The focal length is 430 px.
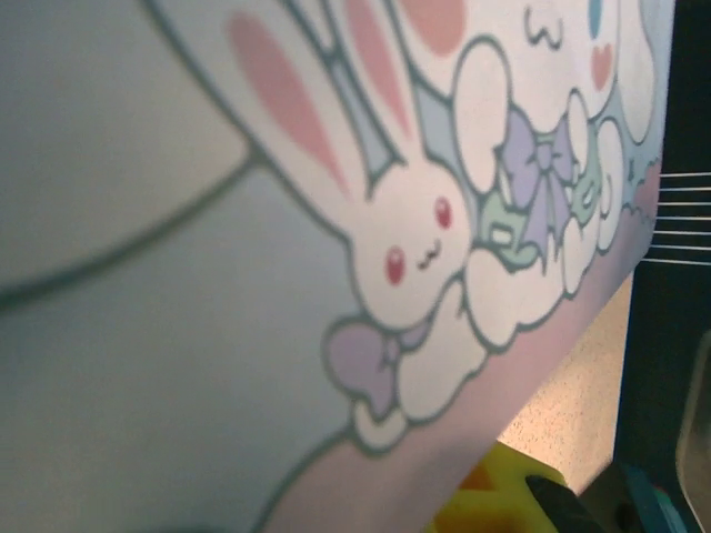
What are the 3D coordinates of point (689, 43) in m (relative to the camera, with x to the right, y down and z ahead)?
(0.431, -0.287, 0.554)

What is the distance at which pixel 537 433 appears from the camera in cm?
29.1

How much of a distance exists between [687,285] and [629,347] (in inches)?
4.09

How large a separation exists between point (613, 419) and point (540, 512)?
0.555m

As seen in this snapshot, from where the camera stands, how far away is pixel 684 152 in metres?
0.548

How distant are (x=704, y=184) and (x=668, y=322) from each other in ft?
0.582

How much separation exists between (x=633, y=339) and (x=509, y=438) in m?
0.424

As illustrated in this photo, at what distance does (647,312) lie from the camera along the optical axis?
22.16 inches

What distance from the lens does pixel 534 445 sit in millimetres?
291

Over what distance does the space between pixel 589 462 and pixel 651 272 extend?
0.912 feet

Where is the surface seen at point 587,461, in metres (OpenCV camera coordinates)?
(0.227, 0.191, 0.419)

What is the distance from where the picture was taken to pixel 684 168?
21.54 inches

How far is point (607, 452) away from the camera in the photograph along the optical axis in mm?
496

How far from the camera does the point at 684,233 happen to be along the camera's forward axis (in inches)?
21.34

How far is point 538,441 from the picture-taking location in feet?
0.967

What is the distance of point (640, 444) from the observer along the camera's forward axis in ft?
1.828

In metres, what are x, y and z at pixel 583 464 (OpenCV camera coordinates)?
(0.217, 0.189, 0.407)
